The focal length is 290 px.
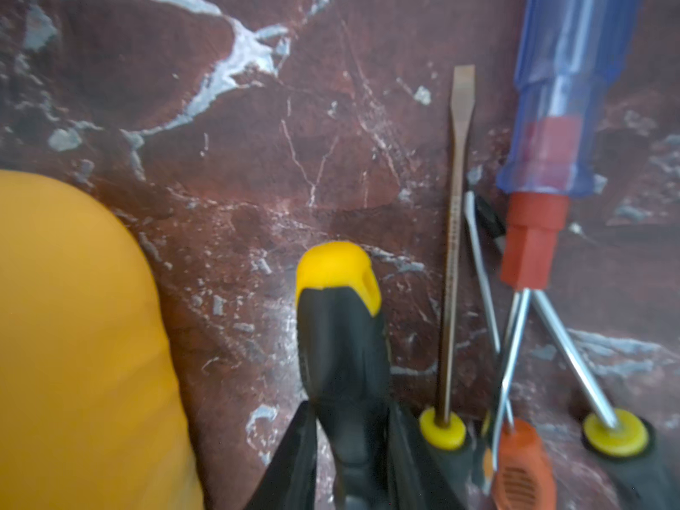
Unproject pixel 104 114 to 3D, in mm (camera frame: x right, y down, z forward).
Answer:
(-78, -44, 99)

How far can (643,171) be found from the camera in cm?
7.3

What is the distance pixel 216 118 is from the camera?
9.2 centimetres

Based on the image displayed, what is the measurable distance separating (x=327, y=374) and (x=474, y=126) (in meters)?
0.07

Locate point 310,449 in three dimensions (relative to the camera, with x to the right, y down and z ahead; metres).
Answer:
(-0.008, 0.050, 0.080)

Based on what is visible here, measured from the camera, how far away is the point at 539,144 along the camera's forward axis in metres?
0.06

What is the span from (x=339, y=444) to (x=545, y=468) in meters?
0.06

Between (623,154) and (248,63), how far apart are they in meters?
0.11

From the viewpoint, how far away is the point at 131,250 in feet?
0.31

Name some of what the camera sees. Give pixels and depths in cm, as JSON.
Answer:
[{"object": "yellow-capped screwdriver", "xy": [338, 318], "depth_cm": 7.0}]

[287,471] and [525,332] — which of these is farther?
[525,332]

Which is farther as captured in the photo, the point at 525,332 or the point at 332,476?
the point at 332,476

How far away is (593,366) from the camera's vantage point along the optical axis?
86mm

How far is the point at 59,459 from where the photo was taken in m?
0.07

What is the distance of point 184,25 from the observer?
88mm

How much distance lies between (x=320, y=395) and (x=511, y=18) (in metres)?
0.10

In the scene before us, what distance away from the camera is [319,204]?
9.2cm
